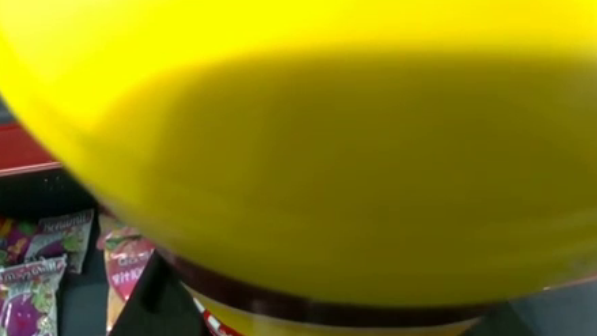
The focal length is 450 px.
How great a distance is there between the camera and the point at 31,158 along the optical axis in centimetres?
33.2

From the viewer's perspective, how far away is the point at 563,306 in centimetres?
105.4

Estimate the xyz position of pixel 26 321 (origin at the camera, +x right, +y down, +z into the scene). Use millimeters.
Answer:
(-402, 228, 610)

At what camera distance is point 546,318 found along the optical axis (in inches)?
40.79

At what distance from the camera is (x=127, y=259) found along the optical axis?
661 mm

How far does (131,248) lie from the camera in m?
0.672

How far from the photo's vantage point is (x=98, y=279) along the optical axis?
0.678 metres

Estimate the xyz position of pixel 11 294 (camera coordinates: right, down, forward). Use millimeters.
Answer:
(-442, 195, 637)

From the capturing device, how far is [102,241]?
71.2 centimetres

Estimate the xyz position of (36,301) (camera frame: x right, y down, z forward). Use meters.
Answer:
(-0.395, 0.202, 0.625)

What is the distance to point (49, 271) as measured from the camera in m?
0.657

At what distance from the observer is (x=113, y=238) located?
27.12 inches
